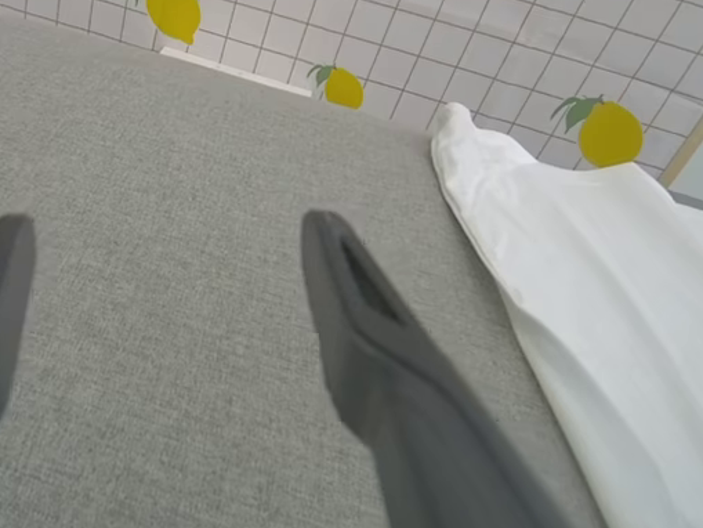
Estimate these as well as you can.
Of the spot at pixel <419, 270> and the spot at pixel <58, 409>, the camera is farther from the spot at pixel <419, 270>.
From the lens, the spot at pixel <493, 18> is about 850 mm away.
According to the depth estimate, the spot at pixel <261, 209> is 305 mm from the camera.
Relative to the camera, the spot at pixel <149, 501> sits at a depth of 189 mm.
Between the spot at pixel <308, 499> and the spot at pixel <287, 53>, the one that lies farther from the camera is the spot at pixel <287, 53>.
